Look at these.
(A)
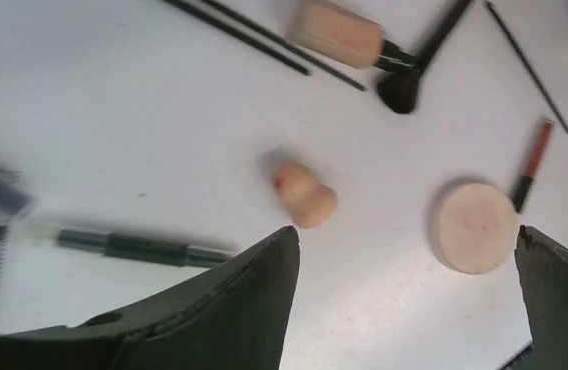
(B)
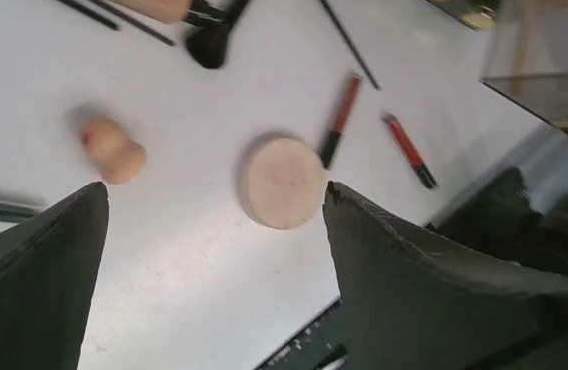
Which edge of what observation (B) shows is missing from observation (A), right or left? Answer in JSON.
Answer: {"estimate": "right"}
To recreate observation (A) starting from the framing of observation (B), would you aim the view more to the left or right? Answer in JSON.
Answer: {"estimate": "left"}
